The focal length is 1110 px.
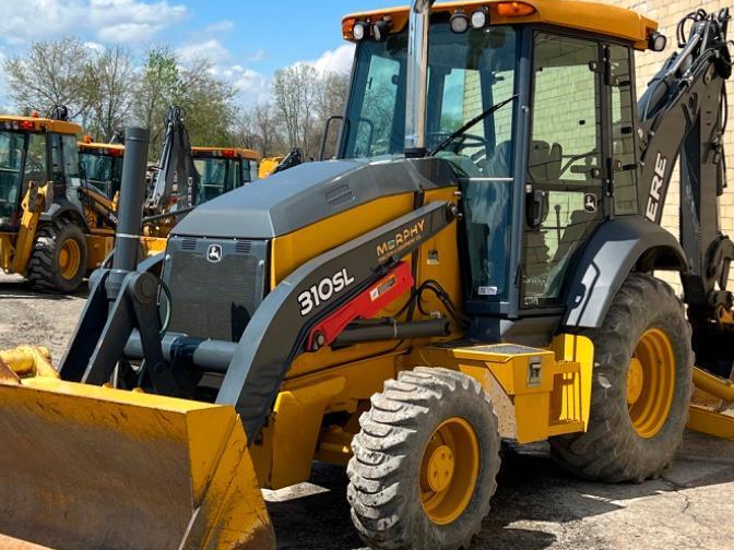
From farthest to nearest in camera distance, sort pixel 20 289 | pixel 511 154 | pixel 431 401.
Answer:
pixel 20 289, pixel 511 154, pixel 431 401

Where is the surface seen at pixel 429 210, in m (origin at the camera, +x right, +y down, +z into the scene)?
(0.32, -0.33, 5.77)

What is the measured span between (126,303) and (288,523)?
1457 millimetres

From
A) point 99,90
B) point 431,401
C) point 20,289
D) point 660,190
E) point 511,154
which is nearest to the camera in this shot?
point 431,401

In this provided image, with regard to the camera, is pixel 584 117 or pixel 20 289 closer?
pixel 584 117

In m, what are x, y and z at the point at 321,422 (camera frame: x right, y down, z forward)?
(-0.22, 0.72, 5.38)

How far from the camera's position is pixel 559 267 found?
6390mm

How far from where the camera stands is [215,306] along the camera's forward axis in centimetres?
528

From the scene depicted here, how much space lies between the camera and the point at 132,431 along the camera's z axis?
4.15 m

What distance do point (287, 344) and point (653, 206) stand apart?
11.5 ft

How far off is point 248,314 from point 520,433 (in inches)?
61.7

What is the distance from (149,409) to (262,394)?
807 mm

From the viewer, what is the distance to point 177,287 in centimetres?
544

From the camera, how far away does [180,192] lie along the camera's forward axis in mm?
19859

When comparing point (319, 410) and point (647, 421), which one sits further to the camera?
point (647, 421)

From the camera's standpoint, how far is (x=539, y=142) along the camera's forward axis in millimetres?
6108

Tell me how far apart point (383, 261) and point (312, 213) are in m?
0.44

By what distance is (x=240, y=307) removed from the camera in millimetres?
5190

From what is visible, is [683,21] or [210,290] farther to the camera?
[683,21]

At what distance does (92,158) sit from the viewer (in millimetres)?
22601

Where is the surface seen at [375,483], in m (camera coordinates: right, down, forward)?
(0.03, 0.88, 4.67)

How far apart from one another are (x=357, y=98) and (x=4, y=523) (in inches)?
124

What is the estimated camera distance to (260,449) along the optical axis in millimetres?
4968
